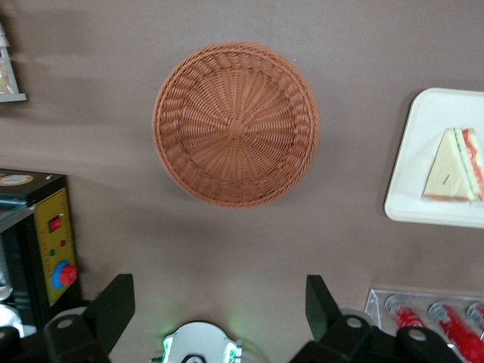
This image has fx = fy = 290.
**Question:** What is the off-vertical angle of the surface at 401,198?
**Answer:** 89 degrees

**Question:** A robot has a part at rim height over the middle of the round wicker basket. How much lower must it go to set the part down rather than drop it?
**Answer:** 1.7 inches

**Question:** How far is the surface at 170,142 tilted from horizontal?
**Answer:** 55 degrees

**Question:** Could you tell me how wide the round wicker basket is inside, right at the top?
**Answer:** 10.8 inches

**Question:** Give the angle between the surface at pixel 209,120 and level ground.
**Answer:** 1 degree

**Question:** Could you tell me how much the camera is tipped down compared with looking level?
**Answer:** 70 degrees

